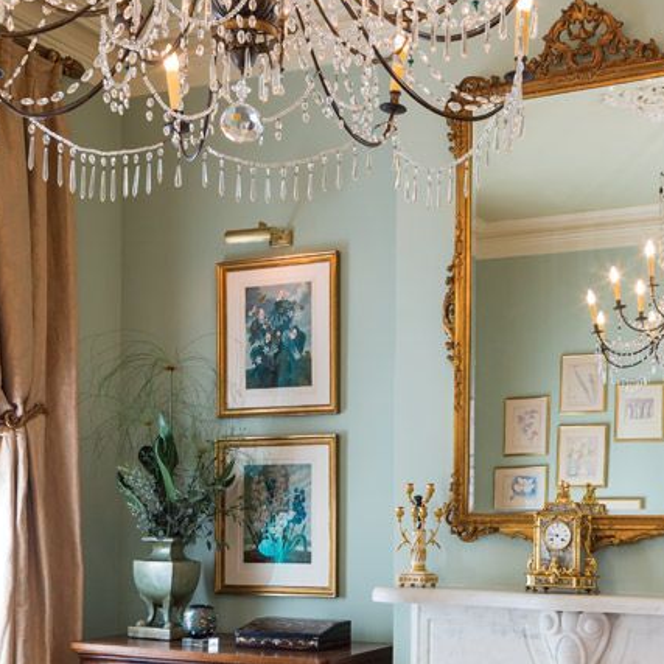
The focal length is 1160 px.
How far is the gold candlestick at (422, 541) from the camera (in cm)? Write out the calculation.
Opposite edges: (424, 485), (424, 589)
Physical size: about 32.9 cm
Size in pixels = 589 - 485 = 104 px
Depth = focal length * physical size / size in pixels = 1160 * 32.9 / 104 = 367.0 cm
